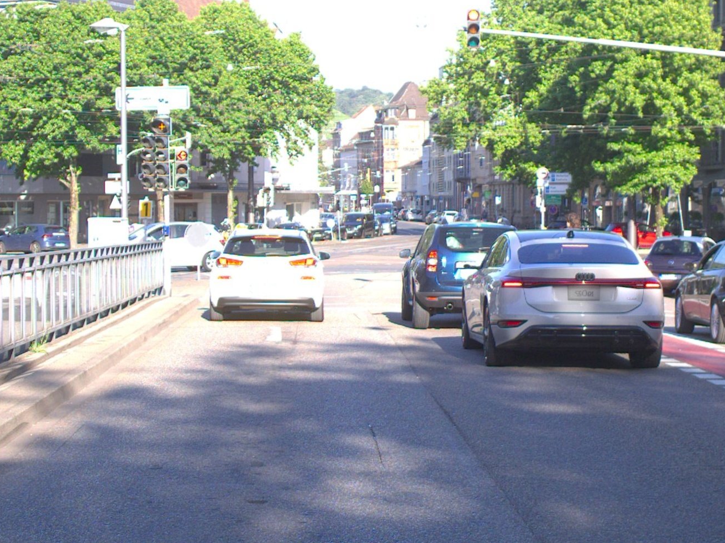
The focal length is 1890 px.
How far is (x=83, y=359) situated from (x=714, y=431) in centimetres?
696

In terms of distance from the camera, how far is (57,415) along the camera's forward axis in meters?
14.6

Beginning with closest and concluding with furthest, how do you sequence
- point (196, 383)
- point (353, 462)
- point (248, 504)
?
point (248, 504), point (353, 462), point (196, 383)

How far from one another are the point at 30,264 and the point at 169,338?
23.7ft

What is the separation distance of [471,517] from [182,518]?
1554 millimetres

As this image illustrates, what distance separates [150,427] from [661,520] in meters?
5.06

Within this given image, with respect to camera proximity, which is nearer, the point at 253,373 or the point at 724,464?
the point at 724,464

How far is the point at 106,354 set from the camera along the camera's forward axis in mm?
19780

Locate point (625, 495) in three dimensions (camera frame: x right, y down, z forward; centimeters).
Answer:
(154, 130, 1110)

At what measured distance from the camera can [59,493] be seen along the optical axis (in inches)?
418

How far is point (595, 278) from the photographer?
19672 mm

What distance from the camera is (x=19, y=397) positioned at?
14930 millimetres

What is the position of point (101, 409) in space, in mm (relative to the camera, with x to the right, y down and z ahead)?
(-2125, 1122, 15406)

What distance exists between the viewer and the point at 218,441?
1325 cm

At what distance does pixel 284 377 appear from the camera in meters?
18.7

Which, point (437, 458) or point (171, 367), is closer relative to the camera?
point (437, 458)

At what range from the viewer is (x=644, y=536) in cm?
963

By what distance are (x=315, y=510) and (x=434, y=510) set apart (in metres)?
0.65

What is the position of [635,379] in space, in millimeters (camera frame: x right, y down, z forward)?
(2762, 1089, 19221)

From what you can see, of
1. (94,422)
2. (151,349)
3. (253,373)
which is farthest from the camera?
(151,349)

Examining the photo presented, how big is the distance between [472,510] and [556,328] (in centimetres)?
947

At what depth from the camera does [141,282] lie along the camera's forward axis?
28.5 meters
